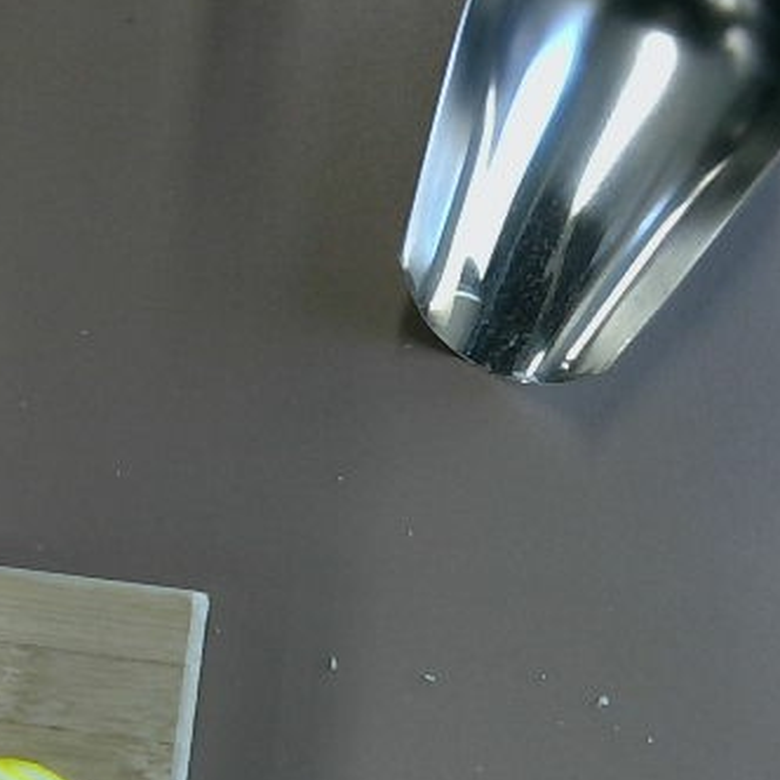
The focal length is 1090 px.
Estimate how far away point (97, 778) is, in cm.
31.1
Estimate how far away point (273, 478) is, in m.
0.330
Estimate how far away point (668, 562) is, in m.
0.325
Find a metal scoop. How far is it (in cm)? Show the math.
Location: (630, 76)
Opposite edges: (439, 99), (758, 179)
Apparent size = √((758 − 439)² + (179 − 99)²) = 329 px
Physical size ≈ 9.1 cm
Distance from the camera = focal length × physical size ÷ apparent size = 1090 × 9.1 ÷ 329 = 30.1 cm
